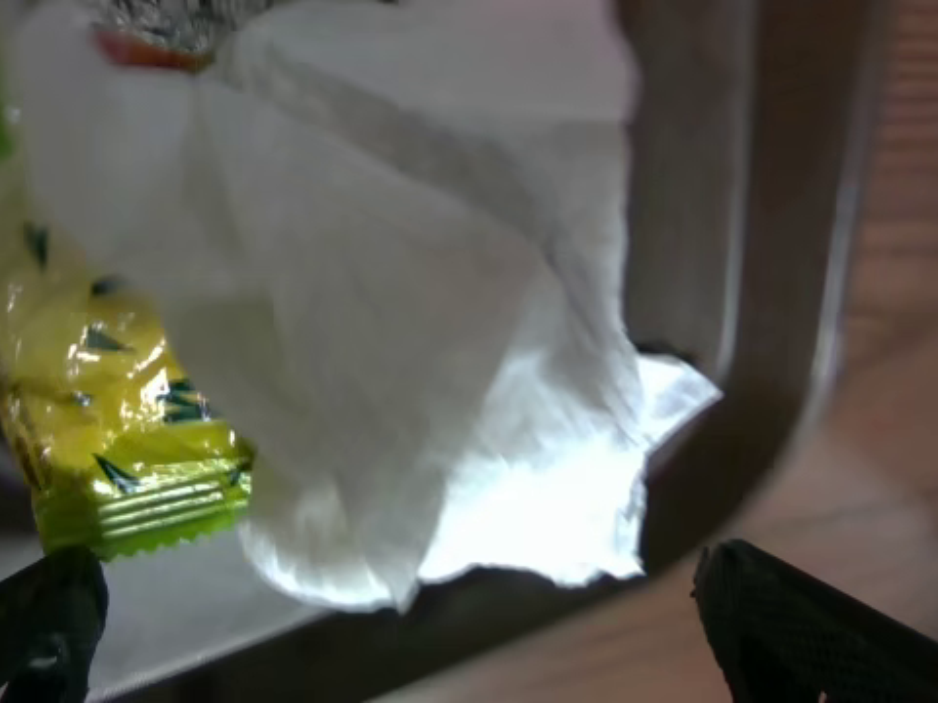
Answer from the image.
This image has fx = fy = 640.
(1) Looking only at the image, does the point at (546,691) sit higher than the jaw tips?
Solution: No.
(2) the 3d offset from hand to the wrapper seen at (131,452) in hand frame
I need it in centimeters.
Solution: You'd move 3.7cm left, 2.1cm up and 0.2cm forward.
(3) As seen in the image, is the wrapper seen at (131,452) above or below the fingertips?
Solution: The wrapper seen at (131,452) appears above the fingertips in the image.
